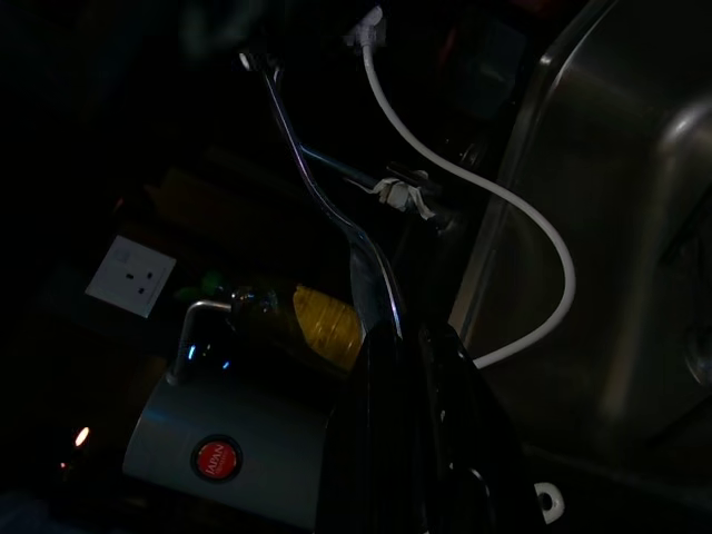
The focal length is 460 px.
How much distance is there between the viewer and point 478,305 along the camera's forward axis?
19.74 inches

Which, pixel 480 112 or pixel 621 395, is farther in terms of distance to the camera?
pixel 480 112

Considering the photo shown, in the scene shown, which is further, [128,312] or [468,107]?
[468,107]

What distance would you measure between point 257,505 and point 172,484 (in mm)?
82

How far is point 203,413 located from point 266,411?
6.0 cm

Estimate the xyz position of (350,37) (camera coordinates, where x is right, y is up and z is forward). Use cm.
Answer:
(-1.3, 26.9, 52.5)

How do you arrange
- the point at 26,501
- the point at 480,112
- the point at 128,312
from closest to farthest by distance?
the point at 26,501 < the point at 128,312 < the point at 480,112

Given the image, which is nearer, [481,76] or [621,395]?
[621,395]

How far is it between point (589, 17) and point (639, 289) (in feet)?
1.071

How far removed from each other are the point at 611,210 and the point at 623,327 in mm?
146

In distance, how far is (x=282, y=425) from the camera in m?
0.441

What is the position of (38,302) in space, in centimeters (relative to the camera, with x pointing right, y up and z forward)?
(-37.6, -4.1, 51.8)

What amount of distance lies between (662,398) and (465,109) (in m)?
0.439

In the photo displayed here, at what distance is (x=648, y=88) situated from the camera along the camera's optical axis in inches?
21.06

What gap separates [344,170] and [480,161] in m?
0.180

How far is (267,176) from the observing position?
607mm

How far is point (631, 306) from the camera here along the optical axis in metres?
0.498

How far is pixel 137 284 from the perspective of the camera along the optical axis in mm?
542

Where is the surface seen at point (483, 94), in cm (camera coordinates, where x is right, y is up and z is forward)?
(17.1, 24.4, 63.2)

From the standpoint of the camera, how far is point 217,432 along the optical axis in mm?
420

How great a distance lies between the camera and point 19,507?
381 mm

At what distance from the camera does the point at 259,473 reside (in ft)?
1.377

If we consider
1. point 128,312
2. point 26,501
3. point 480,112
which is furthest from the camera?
point 480,112
